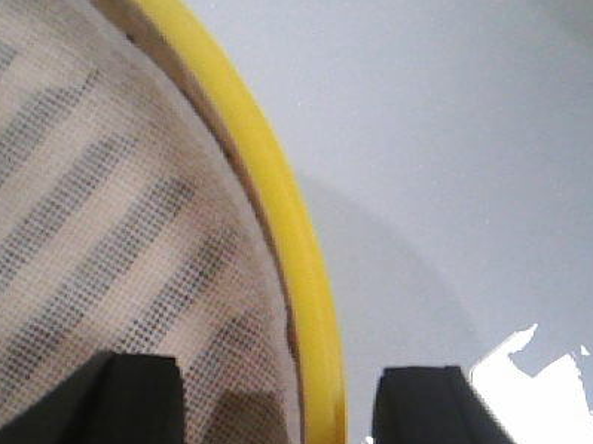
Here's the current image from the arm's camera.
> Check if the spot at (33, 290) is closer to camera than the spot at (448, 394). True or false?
False.
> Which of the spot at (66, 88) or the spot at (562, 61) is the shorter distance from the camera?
The spot at (66, 88).
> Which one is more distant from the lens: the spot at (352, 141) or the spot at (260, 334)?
The spot at (352, 141).
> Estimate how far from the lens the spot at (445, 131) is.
About 25.1 cm.
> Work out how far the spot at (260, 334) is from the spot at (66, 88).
About 7.0 cm.
